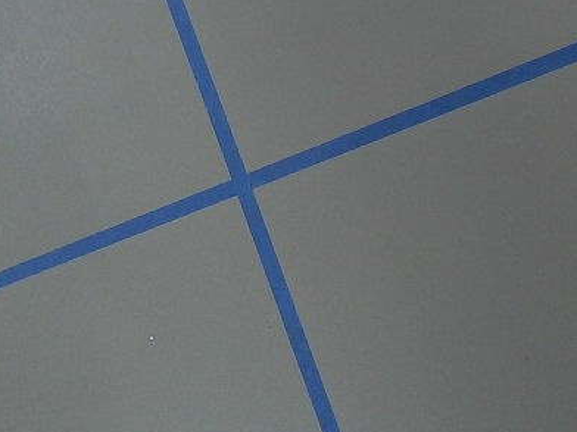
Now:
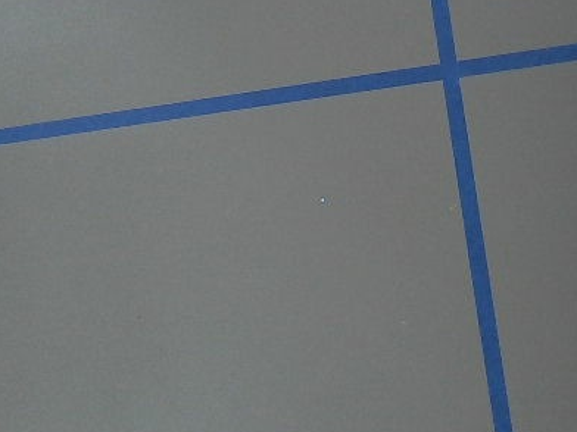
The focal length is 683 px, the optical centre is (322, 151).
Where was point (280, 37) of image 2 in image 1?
[79, 185]
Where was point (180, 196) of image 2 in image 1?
[21, 358]
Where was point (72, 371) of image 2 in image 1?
out of view
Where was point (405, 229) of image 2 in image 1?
[233, 350]
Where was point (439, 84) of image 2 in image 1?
[235, 200]
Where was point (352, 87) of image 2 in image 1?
[155, 220]
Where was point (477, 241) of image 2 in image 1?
[303, 348]
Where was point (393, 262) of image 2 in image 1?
[229, 384]
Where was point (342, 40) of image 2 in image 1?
[136, 176]
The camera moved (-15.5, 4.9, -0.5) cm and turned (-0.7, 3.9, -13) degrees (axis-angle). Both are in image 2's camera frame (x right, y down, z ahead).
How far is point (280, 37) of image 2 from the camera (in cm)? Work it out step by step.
In image 1: (79, 185)
Lens distortion: small
Without the rotation = (79, 185) rotated by (0.7, -3.9, 13) degrees = (25, 115)
Parallax in x = 25 - 280 = -255 px
Pixels from centre = 25 - 322 = -297 px
Depth = (focal length × move right - pixels from centre × move ahead) / parallax = (683 × (-15.5) - (-297) × (-0.5)) / (-255) = (-10586.5 - 148.5) / (-255) = -10735 / (-255) = 42.1 cm
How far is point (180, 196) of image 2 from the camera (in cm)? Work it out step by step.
In image 1: (21, 358)
Lens distortion: small
Without the rotation = (21, 358) rotated by (0.7, -3.9, 13) degrees = (-75, 276)
Parallax in x = -75 - 180 = -255 px
Pixels from centre = -75 - 322 = -397 px
Depth = (focal length × move right - pixels from centre × move ahead) / parallax = (683 × (-15.5) - (-397) × (-0.5)) / (-255) = (-10586.5 - 198.5) / (-255) = -10785 / (-255) = 42.3 cm
